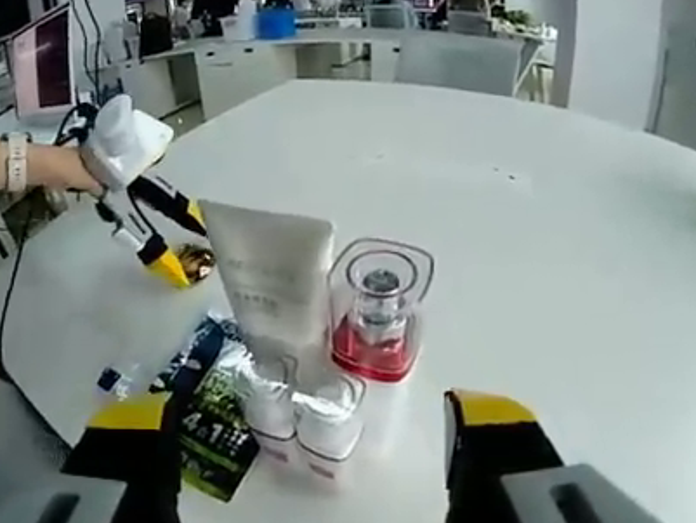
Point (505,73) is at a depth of 37.9in.
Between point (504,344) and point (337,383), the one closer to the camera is point (337,383).
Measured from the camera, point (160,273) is 13.6in away.
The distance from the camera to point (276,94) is 38.7in.
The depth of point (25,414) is 8.8in.
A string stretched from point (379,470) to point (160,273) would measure 11.1in.
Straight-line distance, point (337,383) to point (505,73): 45.2in.
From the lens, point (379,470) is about 8.8in away.
